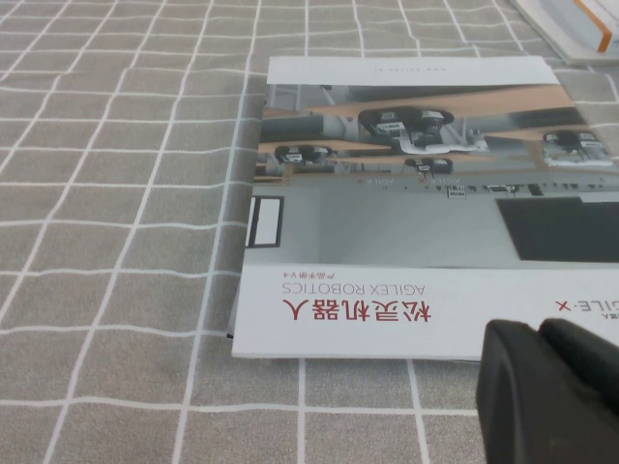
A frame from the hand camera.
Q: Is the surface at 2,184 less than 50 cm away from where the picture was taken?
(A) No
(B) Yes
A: B
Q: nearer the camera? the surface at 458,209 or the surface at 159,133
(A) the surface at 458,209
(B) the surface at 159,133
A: A
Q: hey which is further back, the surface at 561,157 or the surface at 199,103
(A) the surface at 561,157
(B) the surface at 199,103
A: B
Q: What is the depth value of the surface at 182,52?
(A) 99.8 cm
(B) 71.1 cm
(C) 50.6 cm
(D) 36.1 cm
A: C
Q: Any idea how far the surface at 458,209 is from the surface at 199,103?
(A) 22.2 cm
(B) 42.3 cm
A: A
